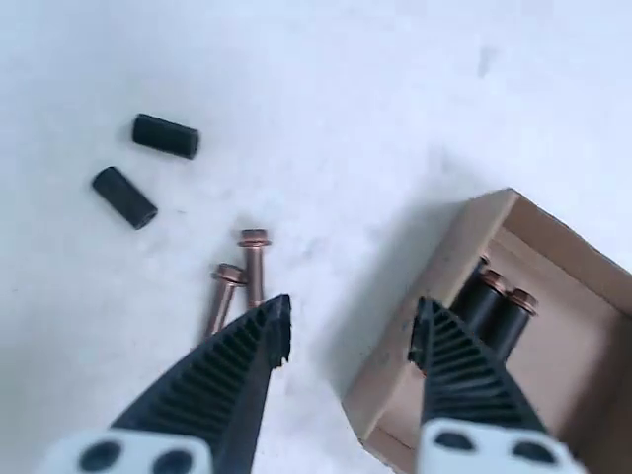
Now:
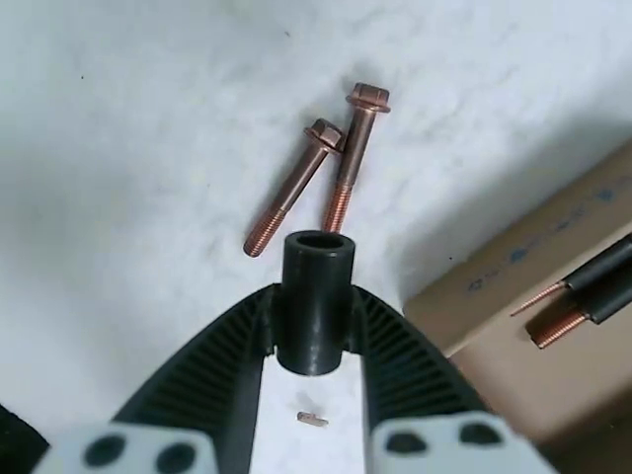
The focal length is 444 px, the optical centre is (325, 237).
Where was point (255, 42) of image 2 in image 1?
[159, 224]
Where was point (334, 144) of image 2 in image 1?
[236, 279]
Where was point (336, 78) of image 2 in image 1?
[226, 232]
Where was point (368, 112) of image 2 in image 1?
[255, 248]
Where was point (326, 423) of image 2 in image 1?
out of view
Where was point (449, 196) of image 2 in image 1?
[343, 293]
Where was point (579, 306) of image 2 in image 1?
hidden
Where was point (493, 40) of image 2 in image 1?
[332, 176]
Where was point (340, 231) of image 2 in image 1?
hidden
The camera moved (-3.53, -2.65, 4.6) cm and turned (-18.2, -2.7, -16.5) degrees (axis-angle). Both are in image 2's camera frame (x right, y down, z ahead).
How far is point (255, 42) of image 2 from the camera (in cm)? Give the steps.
Match in image 1: (159, 224)
Lens distortion: small
With the camera's turn undone = (159, 224) rotated by (18.2, 2.7, 16.5) degrees = (202, 32)
Shift in x = 202 - 255 = -53 px
Pixels from centre = 202 - 325 = -123 px
Depth = (focal length * move right - pixels from centre * move ahead) / shift = (444 * (-3.53) - (-123) * 4.6) / (-53) = (-1567.32 - (-565.8)) / (-53) = -1001.52 / (-53) = 18.9 cm
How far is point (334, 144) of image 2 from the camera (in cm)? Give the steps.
Match in image 1: (236, 279)
Lens distortion: small
With the camera's turn undone = (236, 279) rotated by (18.2, 2.7, 16.5) degrees = (267, 113)
Shift in x = 267 - 334 = -67 px
Pixels from centre = 267 - 325 = -58 px
Depth = (focal length * move right - pixels from centre * move ahead) / shift = (444 * (-3.53) - (-58) * 4.6) / (-67) = (-1567.32 - (-266.8)) / (-67) = -1300.52 / (-67) = 19.4 cm
